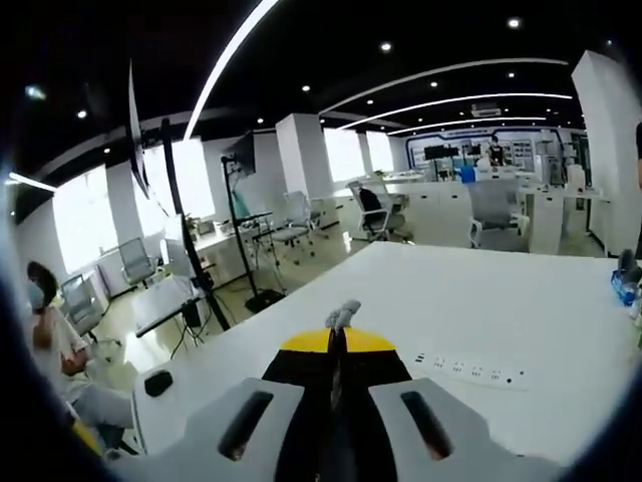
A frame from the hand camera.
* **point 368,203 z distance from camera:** 2.44m.
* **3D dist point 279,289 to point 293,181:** 2.74m.
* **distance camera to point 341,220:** 4.05m.
